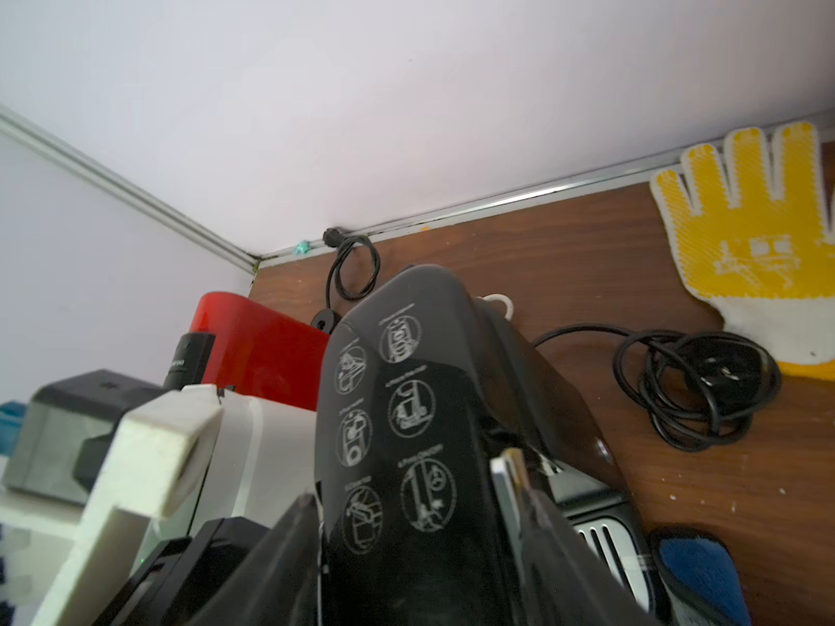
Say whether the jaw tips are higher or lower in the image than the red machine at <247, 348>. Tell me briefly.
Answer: In the image, the jaw tips appear lower than the red machine at <247, 348>.
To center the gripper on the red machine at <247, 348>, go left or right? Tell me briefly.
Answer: Hmm, left.
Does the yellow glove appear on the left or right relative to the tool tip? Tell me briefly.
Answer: Confirmed: right.
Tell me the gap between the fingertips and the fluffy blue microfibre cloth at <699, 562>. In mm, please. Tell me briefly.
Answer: Something like 276 mm.
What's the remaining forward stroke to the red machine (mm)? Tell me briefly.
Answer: Still 297 mm.
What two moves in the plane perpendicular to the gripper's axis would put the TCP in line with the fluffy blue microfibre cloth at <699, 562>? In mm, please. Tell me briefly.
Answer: Move 203 mm to the right and 165 mm down.
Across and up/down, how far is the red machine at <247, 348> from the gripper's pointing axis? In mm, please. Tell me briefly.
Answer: Move 194 mm to the left and 135 mm down.
